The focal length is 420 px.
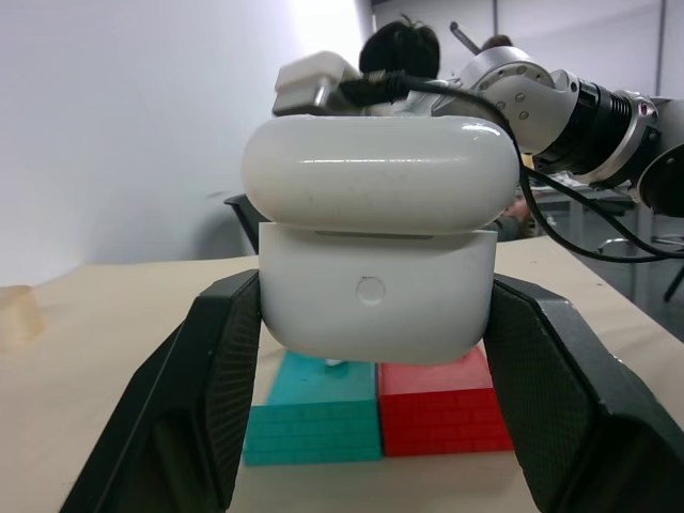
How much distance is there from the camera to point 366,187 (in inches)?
3.04

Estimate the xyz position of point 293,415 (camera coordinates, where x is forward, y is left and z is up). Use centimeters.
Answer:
(22.3, 2.5, -8.4)

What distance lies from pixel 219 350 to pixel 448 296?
0.146 feet

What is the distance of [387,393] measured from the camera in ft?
0.719

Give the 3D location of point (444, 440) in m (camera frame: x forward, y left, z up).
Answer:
(0.223, -0.056, -0.099)

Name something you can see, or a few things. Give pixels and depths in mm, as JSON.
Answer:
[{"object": "white case", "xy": [374, 258], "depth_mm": 86}]

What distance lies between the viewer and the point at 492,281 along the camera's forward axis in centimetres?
9.0

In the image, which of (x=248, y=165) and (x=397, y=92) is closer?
(x=248, y=165)

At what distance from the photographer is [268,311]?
0.306 ft

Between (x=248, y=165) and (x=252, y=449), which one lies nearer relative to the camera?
(x=248, y=165)

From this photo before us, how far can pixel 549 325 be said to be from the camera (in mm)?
69

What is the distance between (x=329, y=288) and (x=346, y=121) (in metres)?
0.034

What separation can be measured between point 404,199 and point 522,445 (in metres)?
0.049

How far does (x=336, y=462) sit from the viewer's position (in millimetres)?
234

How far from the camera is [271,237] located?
9.2 cm

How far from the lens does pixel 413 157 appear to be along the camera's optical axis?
0.076 metres

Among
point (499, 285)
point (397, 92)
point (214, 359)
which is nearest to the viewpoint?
point (214, 359)

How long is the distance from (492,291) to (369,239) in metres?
0.029
